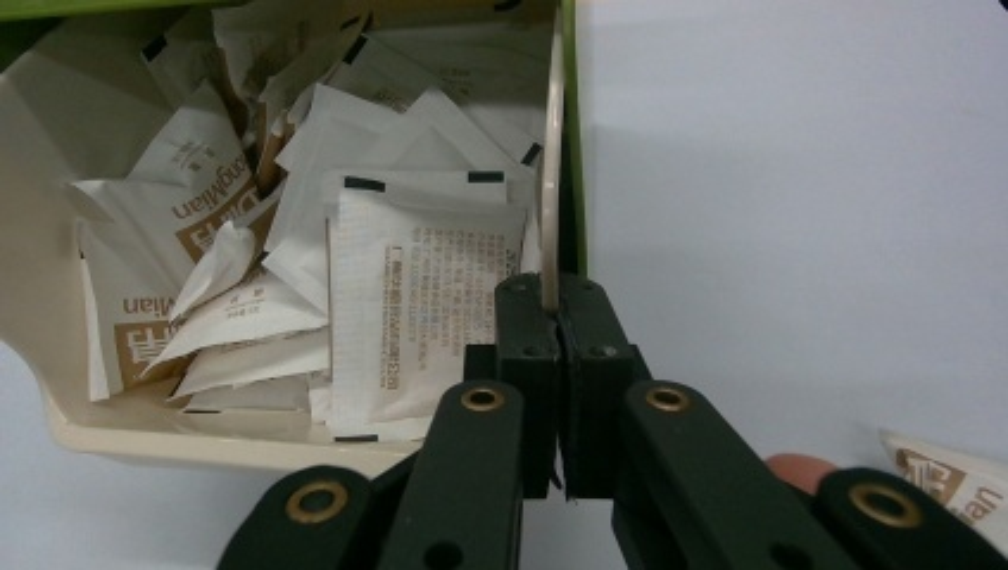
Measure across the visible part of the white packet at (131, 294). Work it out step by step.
Actual span ≈ 4.2 cm
Edge pixels: (127, 235), (138, 384)
Span in the image = √((138 - 127)² + (384 - 235)²) = 149 px
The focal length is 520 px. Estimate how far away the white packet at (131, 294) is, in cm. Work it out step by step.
Distance from the camera = focal length × actual span / span in the image = 520 × 4.2 / 149 = 14.7 cm
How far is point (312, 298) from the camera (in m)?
0.139
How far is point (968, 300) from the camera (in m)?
0.177
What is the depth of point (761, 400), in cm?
16.8
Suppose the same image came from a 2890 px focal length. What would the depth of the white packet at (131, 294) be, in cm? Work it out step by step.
Distance from the camera = focal length × actual span / span in the image = 2890 × 4.2 / 149 = 81.5 cm
